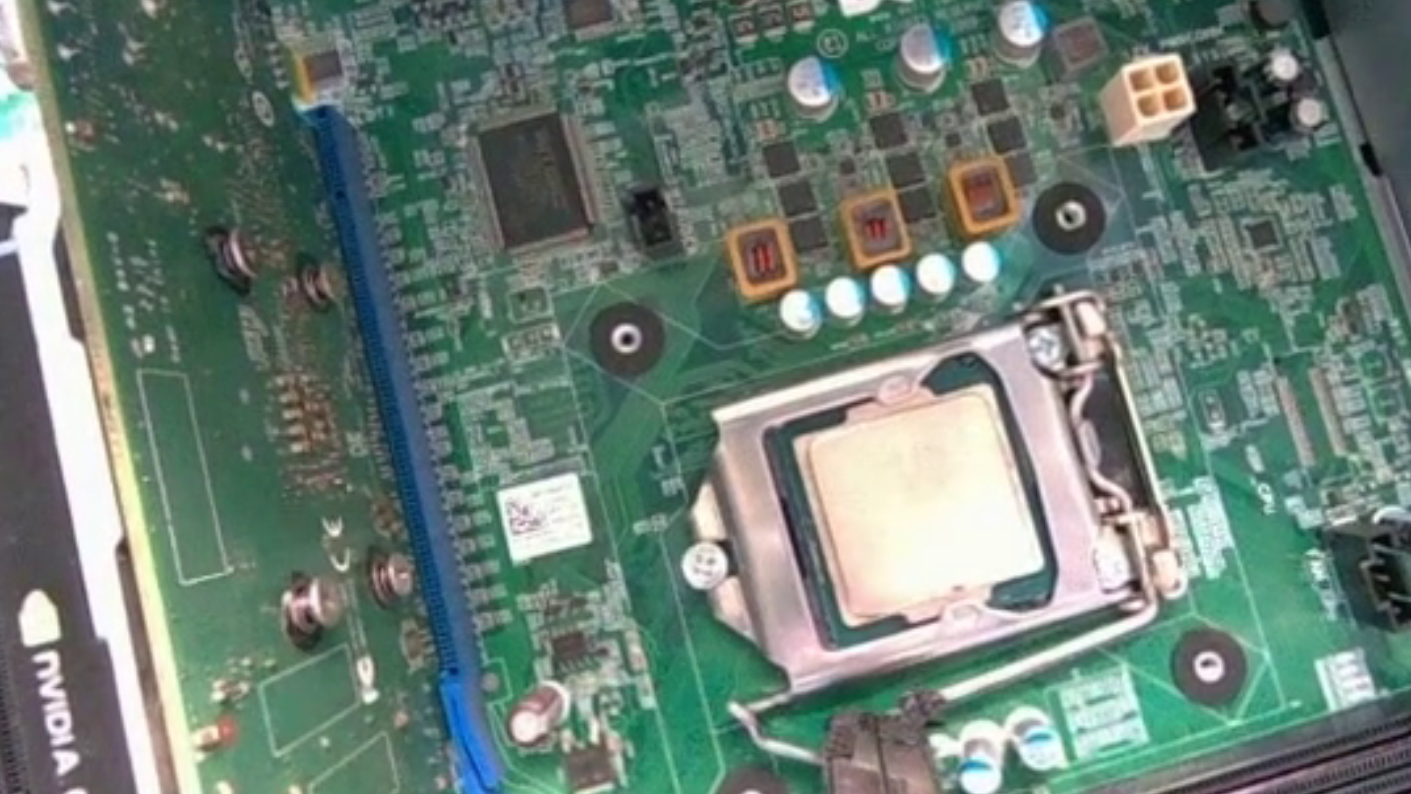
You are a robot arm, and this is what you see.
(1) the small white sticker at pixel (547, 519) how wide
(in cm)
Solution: Approximately 1.3 cm
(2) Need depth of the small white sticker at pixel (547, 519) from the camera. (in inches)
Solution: Approximately 6.5 in
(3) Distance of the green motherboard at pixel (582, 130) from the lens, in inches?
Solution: Approximately 6.7 in
